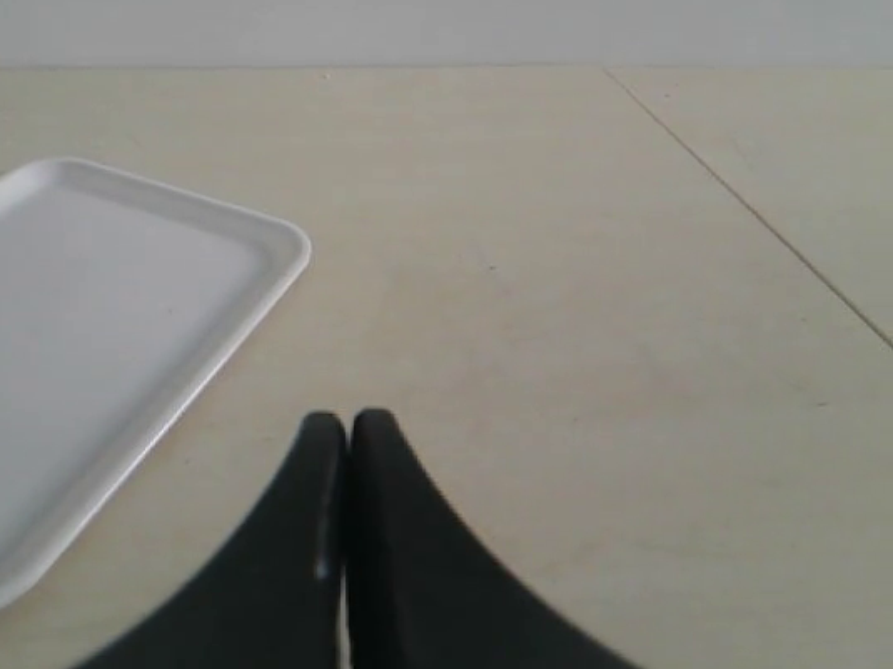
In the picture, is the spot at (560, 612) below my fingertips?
yes
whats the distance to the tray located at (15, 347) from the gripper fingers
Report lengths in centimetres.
29.8
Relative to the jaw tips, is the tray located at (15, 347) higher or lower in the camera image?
higher
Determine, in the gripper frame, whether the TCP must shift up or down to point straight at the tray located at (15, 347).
down
